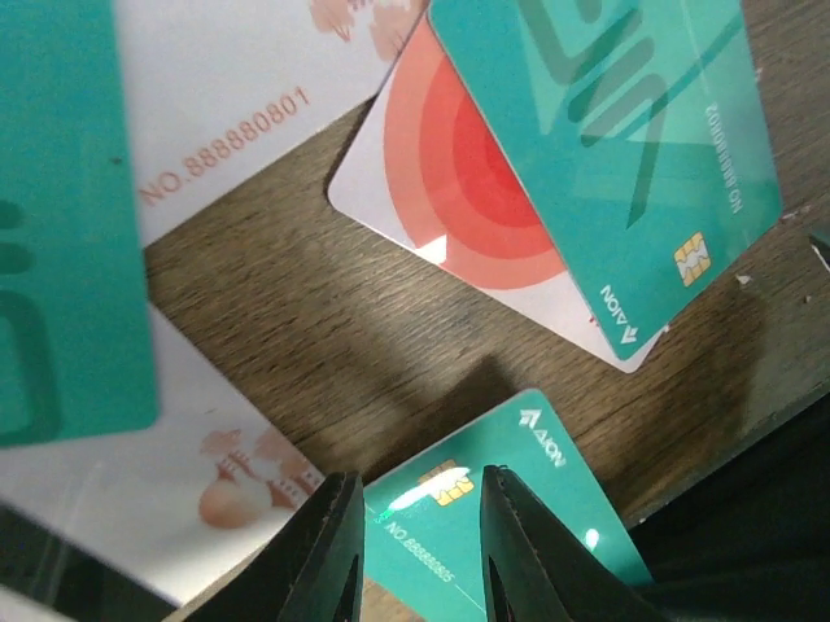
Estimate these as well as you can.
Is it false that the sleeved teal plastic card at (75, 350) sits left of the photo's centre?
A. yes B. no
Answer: B. no
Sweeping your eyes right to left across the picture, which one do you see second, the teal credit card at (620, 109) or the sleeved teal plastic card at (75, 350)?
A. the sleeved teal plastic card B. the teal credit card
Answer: A. the sleeved teal plastic card
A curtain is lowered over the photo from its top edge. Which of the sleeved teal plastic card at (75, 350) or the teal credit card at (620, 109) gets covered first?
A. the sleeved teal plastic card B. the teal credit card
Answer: B. the teal credit card
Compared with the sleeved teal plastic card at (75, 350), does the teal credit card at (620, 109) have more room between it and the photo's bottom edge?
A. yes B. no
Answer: A. yes
